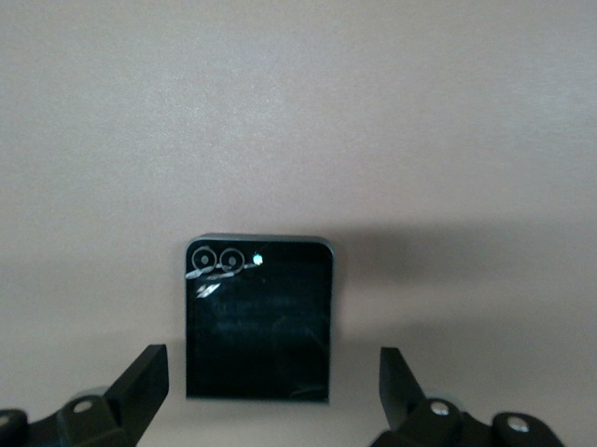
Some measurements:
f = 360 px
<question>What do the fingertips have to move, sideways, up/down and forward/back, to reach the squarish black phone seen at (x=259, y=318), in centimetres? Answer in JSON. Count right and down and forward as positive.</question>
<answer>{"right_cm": -1.0, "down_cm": -1.1, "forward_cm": 1.8}</answer>
